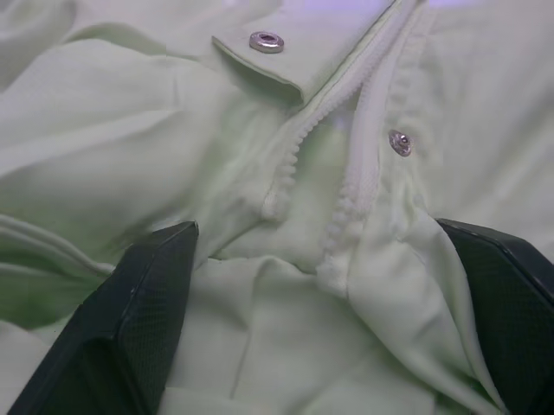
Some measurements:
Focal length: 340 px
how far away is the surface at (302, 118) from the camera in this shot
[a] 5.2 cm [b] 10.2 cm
b
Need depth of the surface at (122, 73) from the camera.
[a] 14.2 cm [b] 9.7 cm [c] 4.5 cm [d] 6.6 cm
b
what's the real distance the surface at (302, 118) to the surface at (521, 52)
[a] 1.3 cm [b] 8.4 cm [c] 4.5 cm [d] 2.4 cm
b
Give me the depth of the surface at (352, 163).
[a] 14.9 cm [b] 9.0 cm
b
